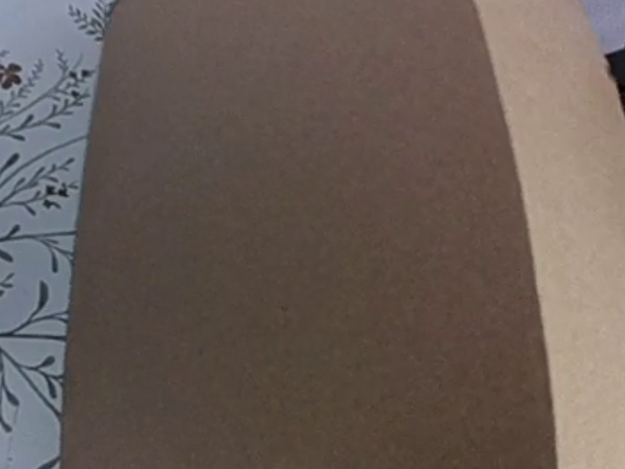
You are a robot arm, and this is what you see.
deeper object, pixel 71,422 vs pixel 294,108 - pixel 71,422
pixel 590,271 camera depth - 0.084 metres
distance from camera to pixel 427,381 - 0.083 metres
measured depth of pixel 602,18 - 0.559 metres
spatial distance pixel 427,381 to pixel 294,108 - 0.067 metres
